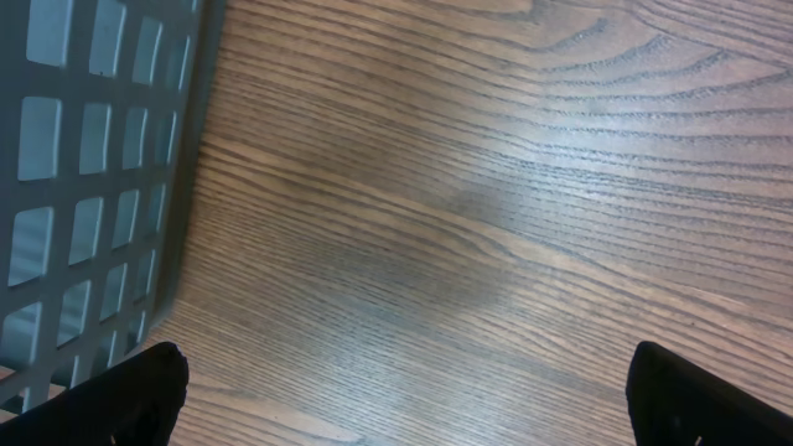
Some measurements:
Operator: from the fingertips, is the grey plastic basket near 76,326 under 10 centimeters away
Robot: no
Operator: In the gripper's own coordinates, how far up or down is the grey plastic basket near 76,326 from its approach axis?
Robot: down: 4.2 centimeters
